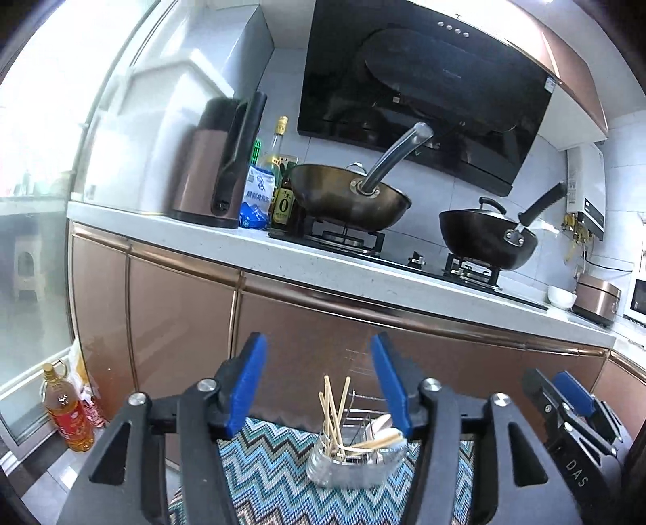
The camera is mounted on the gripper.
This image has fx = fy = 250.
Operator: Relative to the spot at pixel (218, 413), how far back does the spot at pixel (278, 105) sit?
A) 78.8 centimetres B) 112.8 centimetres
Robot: A)
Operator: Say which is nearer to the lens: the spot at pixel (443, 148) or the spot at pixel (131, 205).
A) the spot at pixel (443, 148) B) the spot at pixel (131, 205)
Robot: B)
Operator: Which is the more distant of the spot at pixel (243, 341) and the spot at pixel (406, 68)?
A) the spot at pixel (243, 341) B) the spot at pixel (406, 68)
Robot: B)
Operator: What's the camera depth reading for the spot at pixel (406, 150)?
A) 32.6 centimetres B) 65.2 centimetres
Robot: A)
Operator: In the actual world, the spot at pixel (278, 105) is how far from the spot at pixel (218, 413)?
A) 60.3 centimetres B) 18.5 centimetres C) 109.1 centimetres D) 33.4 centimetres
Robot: C)
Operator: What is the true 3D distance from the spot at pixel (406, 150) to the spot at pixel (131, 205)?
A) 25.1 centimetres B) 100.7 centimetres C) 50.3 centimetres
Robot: C)
